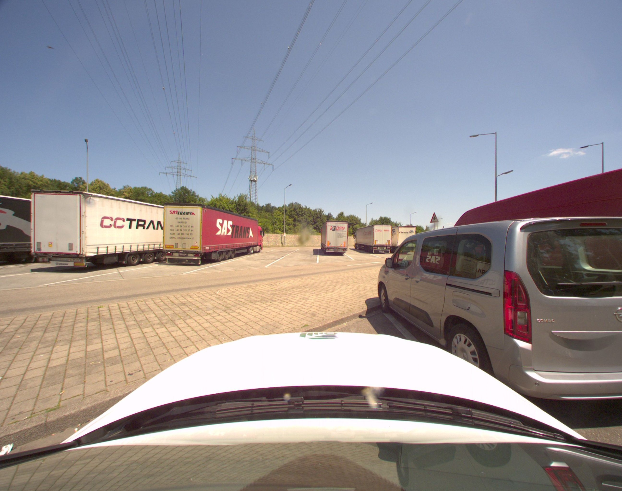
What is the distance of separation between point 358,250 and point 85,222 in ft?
115

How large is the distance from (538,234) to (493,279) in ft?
1.86

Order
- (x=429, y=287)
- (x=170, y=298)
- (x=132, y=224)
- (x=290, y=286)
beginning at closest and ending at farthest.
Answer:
(x=429, y=287) → (x=170, y=298) → (x=290, y=286) → (x=132, y=224)

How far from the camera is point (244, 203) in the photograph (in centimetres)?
4550

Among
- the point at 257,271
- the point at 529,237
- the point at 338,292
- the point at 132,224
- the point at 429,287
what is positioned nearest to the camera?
the point at 529,237

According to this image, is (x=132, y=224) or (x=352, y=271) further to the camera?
(x=132, y=224)

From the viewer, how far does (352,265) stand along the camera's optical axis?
54.9 ft

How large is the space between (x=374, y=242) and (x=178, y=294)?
28425 mm

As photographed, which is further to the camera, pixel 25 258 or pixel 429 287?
pixel 25 258

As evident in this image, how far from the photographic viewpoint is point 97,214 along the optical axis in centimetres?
1213

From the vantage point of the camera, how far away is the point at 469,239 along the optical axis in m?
2.62

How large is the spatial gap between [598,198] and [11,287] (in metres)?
16.1

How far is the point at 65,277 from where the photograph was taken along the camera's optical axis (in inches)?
417

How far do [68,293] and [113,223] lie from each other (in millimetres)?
7254

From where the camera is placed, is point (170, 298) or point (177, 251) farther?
point (177, 251)

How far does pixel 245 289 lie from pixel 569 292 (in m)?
6.68

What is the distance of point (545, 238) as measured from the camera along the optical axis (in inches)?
87.9

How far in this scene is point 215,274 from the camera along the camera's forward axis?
39.1ft

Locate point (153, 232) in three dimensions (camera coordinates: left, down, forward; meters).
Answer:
(11.31, -0.79, 16.30)

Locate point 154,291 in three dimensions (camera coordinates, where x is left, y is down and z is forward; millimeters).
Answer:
(5109, 1473, 7374)

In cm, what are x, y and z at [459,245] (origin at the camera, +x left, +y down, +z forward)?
(-171, 1, 276)

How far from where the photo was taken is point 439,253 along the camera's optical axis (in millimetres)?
3070

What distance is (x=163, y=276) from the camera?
11484 millimetres
